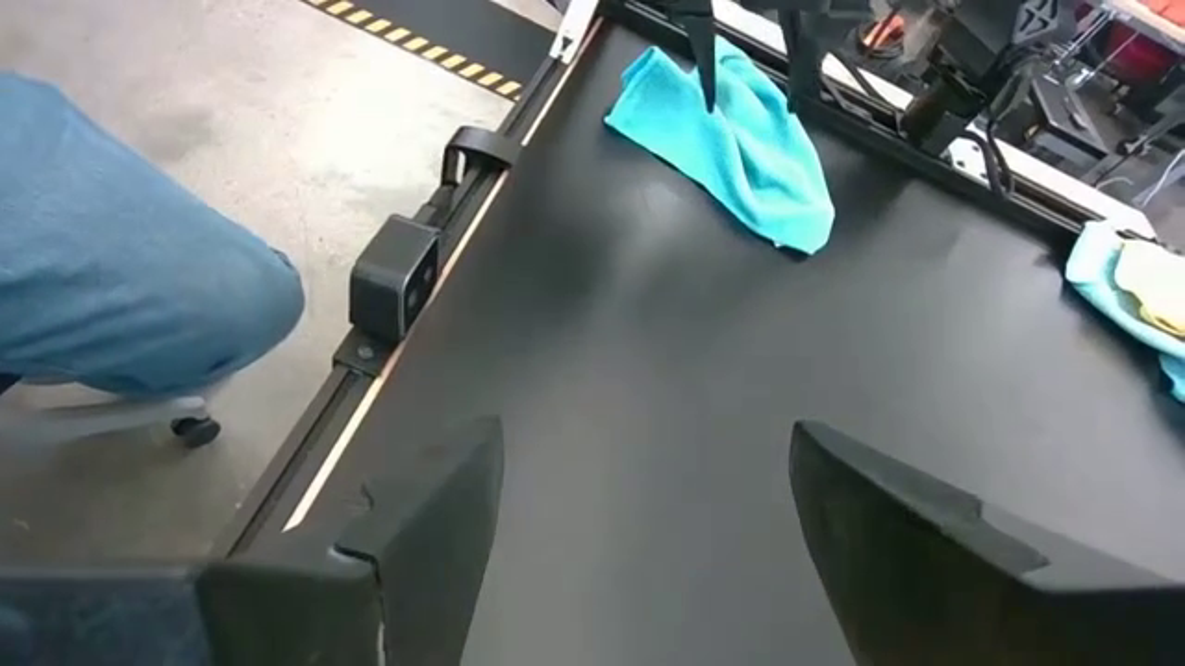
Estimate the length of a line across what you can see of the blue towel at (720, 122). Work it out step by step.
Physical size ≈ 19.3 cm
Edge pixels: (637, 61), (830, 202)
Size in the image = √((830 − 637)² + (202 − 61)²) = 239 px
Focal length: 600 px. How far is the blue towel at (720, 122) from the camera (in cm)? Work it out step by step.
Depth = focal length × physical size / size in the image = 600 × 19.3 / 239 = 48.5 cm
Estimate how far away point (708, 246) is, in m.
0.439
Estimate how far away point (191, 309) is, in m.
0.601
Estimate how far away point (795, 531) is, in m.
0.328
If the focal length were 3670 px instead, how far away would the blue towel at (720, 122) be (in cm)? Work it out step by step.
Depth = focal length × physical size / size in the image = 3670 × 19.3 / 239 = 296.4 cm
